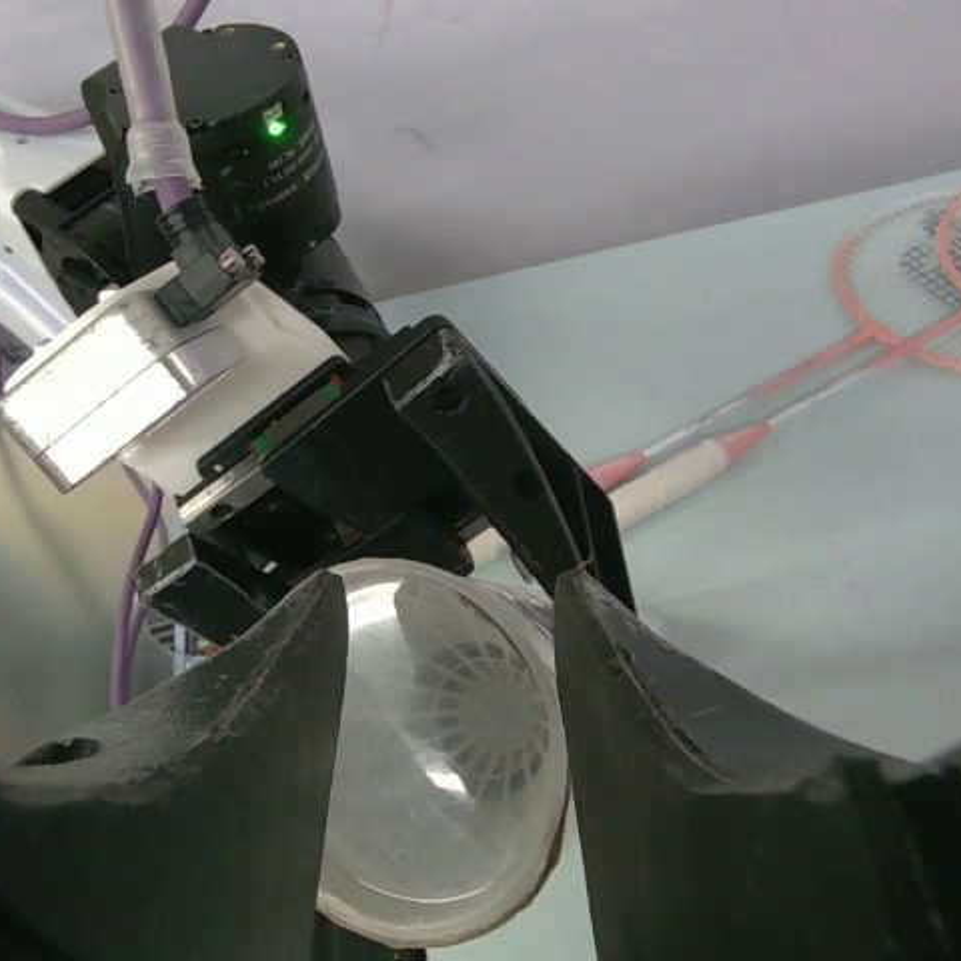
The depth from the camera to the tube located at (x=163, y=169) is 17.1 cm.
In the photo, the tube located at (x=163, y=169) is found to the left of the gripper.
